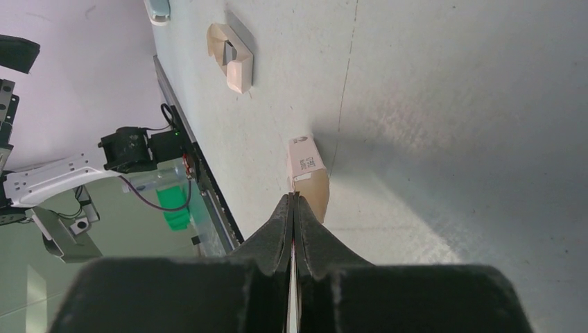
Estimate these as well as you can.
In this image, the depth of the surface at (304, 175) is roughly 14.2cm.
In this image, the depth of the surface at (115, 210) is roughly 126.5cm.
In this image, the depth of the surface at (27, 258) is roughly 145.8cm.
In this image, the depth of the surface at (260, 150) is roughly 27.4cm.
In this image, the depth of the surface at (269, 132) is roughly 24.5cm.
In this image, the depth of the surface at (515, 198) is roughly 9.0cm.
